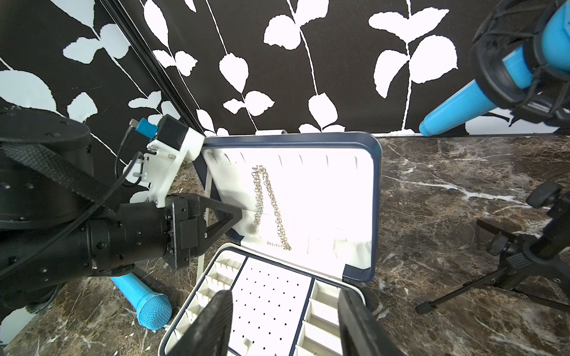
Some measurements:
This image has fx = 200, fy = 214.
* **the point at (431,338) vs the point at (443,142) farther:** The point at (443,142).
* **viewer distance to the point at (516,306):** 9.0 in.
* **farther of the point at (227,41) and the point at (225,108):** The point at (225,108).
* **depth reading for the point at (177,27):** 21.1 in.
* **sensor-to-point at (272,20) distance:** 16.9 in.
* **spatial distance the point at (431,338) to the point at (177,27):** 30.9 in.
